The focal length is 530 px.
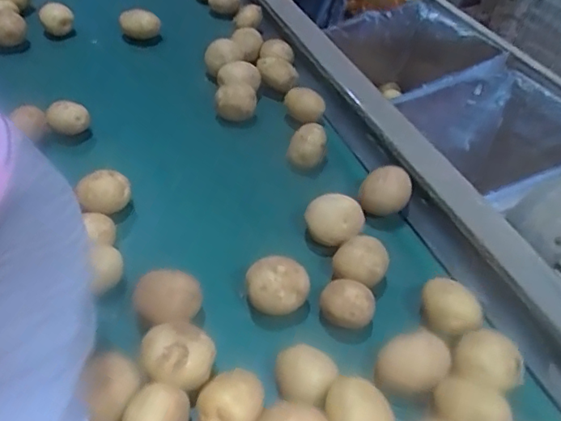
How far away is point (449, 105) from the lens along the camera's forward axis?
39.35 inches

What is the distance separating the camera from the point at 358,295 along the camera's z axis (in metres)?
0.45

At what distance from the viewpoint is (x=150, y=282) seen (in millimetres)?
446

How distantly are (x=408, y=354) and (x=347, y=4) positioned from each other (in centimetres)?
197.3

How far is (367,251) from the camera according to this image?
0.49 meters

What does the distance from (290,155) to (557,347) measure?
0.33 meters

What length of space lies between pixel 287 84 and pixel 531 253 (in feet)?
1.22

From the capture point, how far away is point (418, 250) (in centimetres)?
56.4

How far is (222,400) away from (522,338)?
277 millimetres

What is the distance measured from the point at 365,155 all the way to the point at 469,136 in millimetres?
489

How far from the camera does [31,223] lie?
0.31m

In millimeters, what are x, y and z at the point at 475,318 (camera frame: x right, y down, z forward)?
(167, 93, 460)

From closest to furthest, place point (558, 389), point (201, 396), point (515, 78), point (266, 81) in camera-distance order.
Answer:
point (201, 396)
point (558, 389)
point (266, 81)
point (515, 78)

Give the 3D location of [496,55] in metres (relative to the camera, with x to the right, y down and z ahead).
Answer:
(0.441, -0.317, 1.101)

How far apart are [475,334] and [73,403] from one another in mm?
319

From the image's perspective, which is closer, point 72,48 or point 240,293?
point 240,293

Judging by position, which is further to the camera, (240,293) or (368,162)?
(368,162)

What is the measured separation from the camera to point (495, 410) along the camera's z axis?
1.274ft

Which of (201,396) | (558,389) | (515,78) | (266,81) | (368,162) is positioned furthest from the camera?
(515,78)

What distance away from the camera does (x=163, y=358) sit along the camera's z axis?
390mm

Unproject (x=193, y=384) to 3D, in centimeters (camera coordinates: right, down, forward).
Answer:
(-6.7, 13.3, 40.0)

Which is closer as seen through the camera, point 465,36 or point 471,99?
point 471,99

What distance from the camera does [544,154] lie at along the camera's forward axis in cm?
101.6
